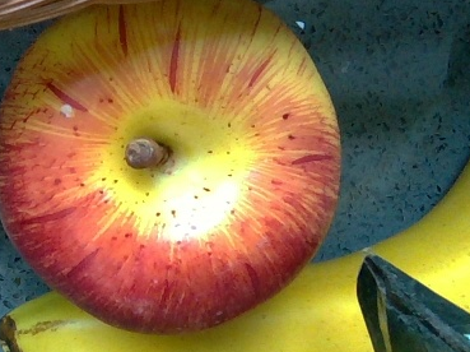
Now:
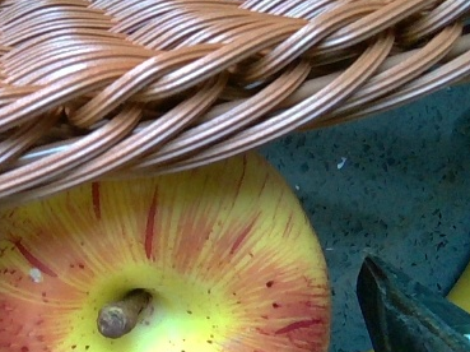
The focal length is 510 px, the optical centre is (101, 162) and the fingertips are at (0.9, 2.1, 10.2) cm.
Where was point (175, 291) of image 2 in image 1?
[196, 130]
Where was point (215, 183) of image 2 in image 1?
[234, 21]
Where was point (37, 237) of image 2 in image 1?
[68, 76]
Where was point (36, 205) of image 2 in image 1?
[66, 48]
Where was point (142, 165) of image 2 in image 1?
out of view
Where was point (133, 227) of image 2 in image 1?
[158, 62]
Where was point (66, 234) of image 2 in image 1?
[96, 71]
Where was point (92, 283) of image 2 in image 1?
[120, 119]
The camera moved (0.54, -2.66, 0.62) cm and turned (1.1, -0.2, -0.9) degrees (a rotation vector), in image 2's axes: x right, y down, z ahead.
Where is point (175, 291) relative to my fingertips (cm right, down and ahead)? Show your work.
Match in image 1: (196, 130)
Lens distortion: small
With the camera's turn undone = (196, 130) rotated by (-1.1, 0.2, 0.9) degrees = (198, 141)
Disparity in y = 141 - 291 = -150 px
Pixels from centre = 141 - 162 = -21 px
Depth = (focal length * move down - pixels from centre * move ahead) / disparity = (510 * (-2.66) - (-21) * 0.62) / (-150) = (-1356.6 - (-13.02)) / (-150) = -1343.58 / (-150) = 9.0 cm
Right of the camera = (x - centre x) * depth / focal length = (175 - 101) * 9.0 / 510 = 1.3 cm
Down from the camera = (y - centre y) * depth / focal length = (291 - 162) * 9.0 / 510 = 2.3 cm
Offset = (right, down, depth) - fingertips = (1.3, 2.3, 9.0) - (0.9, 2.1, 10.2) = (0.4, 0.2, -1.2) cm
Between the fingers? yes
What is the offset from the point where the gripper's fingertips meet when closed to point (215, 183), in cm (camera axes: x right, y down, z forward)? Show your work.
Match in image 1: (234, 21)
Lens distortion: small
With the camera's turn undone = (234, 21) rotated by (-1.1, 0.2, 0.9) degrees = (237, 33)
Disparity in y = 33 - 183 = -150 px
Pixels from centre = 33 - 162 = -129 px
Depth = (focal length * move down - pixels from centre * move ahead) / disparity = (510 * (-2.66) - (-129) * 0.62) / (-150) = (-1356.6 - (-79.98)) / (-150) = -1276.62 / (-150) = 8.5 cm
Right of the camera = (x - centre x) * depth / focal length = (215 - 101) * 8.5 / 510 = 1.9 cm
Down from the camera = (y - centre y) * depth / focal length = (183 - 162) * 8.5 / 510 = 0.3 cm
Offset = (right, down, depth) - fingertips = (1.9, 0.3, 8.5) - (0.9, 2.1, 10.2) = (1.0, -1.8, -1.7) cm
Between the fingers? no
